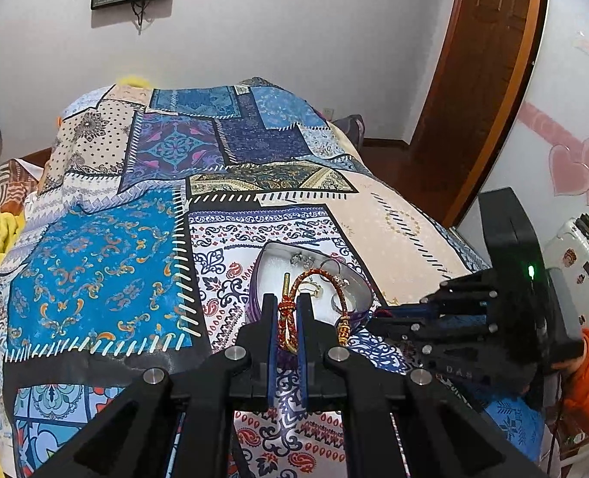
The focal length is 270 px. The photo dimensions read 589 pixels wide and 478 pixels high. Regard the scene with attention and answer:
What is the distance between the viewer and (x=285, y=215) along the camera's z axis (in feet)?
1.009

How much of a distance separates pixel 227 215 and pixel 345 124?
149.7 centimetres

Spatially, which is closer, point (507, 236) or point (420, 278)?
point (507, 236)

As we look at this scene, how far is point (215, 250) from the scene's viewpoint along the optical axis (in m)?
0.244

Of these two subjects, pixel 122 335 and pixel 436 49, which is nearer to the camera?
pixel 122 335

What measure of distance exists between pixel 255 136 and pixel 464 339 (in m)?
0.596

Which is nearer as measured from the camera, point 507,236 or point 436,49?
point 507,236

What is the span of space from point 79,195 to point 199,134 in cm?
28.2

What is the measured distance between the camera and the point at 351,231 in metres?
0.316

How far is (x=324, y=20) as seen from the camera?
1147 mm

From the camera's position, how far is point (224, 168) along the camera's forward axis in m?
0.455

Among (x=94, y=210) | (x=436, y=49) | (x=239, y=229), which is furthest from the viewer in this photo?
(x=436, y=49)

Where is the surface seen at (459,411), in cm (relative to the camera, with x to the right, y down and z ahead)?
(4.4, 4.6, 4.9)

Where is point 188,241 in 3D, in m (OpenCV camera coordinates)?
(-0.103, 0.002, 0.246)

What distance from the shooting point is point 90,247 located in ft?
0.704

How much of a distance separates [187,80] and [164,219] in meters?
1.246

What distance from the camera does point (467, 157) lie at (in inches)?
60.00

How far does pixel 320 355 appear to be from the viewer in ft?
0.266

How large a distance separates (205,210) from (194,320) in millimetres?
128

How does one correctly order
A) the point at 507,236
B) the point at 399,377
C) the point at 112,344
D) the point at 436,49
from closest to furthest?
the point at 399,377
the point at 507,236
the point at 112,344
the point at 436,49

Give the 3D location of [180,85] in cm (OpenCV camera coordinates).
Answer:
(-59.7, -81.2, 113.6)

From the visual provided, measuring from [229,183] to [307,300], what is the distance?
25.4 cm

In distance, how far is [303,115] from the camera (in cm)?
70.5
